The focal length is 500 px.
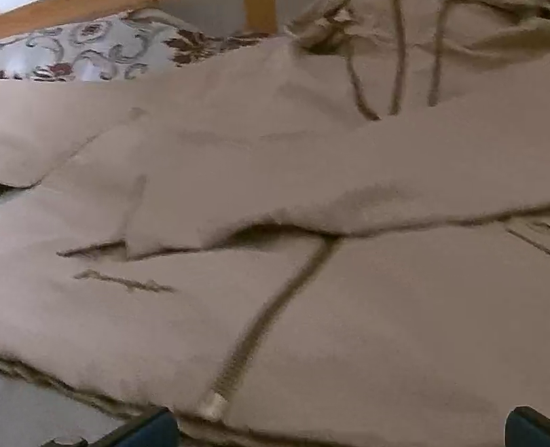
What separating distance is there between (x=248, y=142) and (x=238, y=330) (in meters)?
0.286

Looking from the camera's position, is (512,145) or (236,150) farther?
(236,150)

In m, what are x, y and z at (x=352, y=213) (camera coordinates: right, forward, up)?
(0.050, 0.327, 0.007)

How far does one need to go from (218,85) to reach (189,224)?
30.1 centimetres

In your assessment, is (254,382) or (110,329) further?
(110,329)

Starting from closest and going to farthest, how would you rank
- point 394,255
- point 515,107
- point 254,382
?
point 254,382
point 394,255
point 515,107

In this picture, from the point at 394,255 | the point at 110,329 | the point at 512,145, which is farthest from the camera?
the point at 512,145

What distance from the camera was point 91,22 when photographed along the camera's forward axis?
723 mm

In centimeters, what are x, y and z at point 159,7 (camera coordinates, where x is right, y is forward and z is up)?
(-19.8, 77.8, 36.0)

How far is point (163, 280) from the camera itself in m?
0.282

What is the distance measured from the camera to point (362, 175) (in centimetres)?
37.8

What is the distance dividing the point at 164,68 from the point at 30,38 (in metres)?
0.223

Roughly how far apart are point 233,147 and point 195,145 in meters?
0.040

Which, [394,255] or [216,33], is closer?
[394,255]

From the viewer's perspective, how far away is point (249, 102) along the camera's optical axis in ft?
1.772

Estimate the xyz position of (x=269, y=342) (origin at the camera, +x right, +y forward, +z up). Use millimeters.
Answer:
(-3, 203, -48)

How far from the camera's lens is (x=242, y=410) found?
173 mm

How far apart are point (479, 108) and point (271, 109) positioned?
0.683 ft

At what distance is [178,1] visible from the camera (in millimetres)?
769

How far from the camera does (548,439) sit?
89mm

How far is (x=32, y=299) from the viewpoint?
0.918ft

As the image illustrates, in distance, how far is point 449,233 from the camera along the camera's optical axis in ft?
0.931

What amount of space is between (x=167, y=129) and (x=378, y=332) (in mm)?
359
